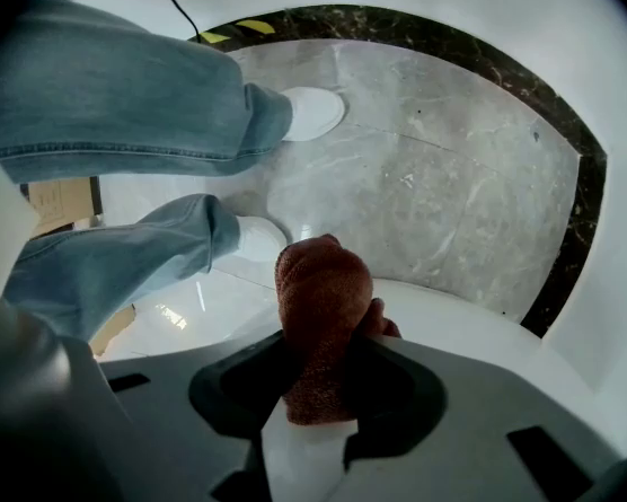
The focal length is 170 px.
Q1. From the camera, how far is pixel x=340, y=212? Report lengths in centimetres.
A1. 33.4 cm

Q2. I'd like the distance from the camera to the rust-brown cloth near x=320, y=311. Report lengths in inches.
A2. 3.5 in

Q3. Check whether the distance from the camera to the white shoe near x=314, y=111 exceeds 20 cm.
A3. Yep

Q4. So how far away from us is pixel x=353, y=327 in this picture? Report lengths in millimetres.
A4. 90 mm

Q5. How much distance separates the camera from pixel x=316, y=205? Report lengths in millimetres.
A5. 340 mm

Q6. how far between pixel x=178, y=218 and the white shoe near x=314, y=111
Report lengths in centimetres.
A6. 30.7 cm

